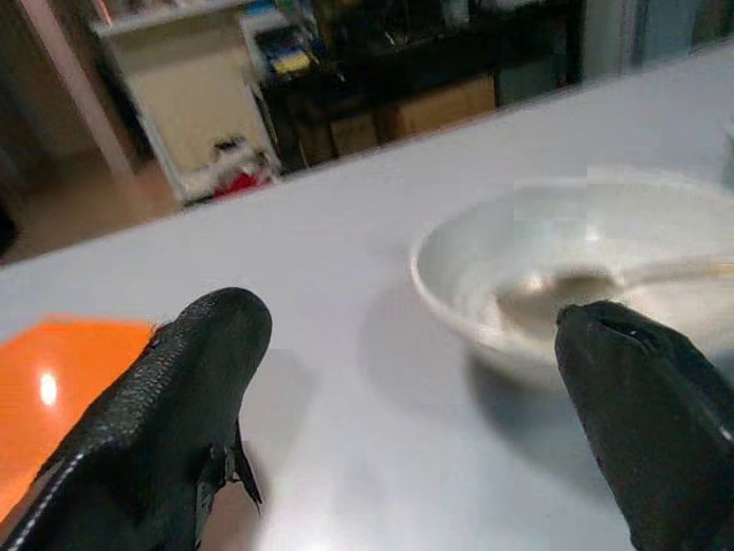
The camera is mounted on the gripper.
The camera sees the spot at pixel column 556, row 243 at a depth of 28.2 centimeters.
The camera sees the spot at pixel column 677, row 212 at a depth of 23.8 centimeters.
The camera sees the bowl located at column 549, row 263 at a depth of 28.2 centimeters.
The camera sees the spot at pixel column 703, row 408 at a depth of 6.3 centimeters.
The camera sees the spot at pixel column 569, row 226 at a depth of 28.0 centimeters.
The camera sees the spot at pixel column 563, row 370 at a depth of 9.7 centimeters.
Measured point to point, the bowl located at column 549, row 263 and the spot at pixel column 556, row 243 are 1.3 centimeters apart.
